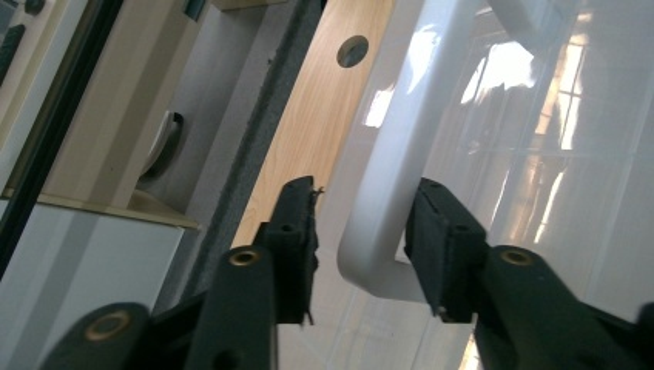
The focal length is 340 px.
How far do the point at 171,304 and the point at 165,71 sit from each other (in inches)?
38.72

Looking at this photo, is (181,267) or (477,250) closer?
(477,250)

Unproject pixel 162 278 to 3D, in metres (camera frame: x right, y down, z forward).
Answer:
(-0.710, 0.404, 1.433)

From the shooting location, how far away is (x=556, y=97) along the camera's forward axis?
241 millimetres

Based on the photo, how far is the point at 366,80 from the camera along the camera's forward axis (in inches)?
17.03

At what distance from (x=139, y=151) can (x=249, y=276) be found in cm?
139.5

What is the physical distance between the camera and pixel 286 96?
142.3 cm

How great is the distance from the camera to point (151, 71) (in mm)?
1234

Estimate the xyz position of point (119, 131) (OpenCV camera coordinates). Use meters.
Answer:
(-0.750, -0.190, 1.198)

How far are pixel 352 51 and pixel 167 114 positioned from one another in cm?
159.0

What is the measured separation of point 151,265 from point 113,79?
0.741m

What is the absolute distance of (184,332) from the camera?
0.067m

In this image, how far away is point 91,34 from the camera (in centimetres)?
81.7

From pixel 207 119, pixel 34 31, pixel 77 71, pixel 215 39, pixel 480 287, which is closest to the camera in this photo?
pixel 480 287

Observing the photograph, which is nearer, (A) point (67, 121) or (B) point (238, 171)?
(A) point (67, 121)

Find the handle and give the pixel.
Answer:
[394,154]

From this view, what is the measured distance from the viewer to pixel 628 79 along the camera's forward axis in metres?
0.219

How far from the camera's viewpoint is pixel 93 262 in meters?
1.206
